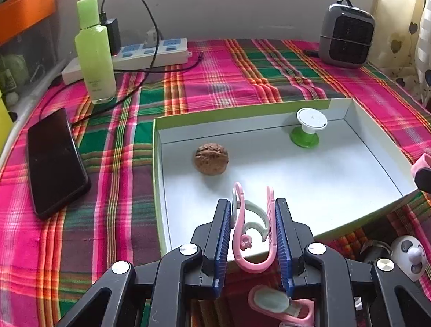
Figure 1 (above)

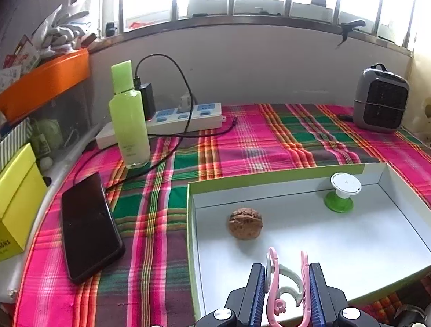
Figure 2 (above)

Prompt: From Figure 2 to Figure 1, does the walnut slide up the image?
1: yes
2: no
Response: 1

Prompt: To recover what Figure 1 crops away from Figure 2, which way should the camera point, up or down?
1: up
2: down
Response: 1

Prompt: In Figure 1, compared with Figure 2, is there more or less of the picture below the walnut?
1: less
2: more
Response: 2

